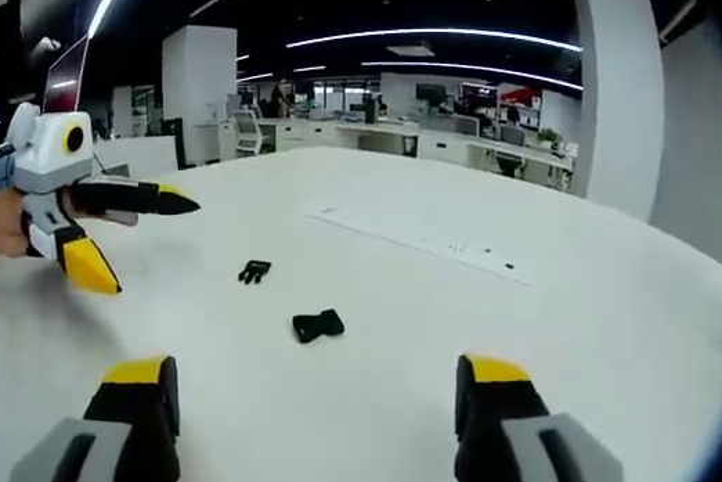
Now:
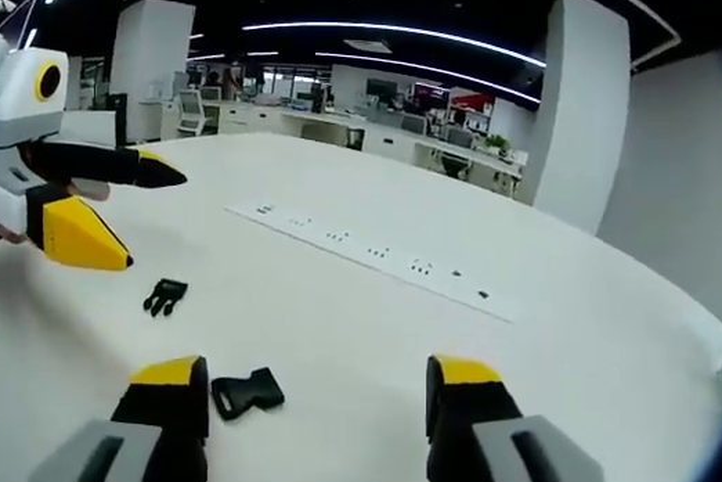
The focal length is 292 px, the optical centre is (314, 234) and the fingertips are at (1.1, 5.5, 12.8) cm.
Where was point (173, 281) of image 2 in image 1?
[260, 262]
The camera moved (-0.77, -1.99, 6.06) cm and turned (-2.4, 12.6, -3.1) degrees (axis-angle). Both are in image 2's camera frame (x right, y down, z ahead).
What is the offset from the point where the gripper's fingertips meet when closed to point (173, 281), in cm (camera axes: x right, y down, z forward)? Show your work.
Match in image 1: (260, 262)
Lens distortion: too large to triangulate
Depth ≈ 18.0 cm
Right of the camera ≈ -9.6 cm
Down from the camera ≈ 3.2 cm
From the fingertips = (right, down, depth) − fingertips = (-9.6, 3.2, 18.0) − (1.1, 5.5, 12.8) = (-10.7, -2.3, 5.2) cm
Is that point where the fingertips would close? no
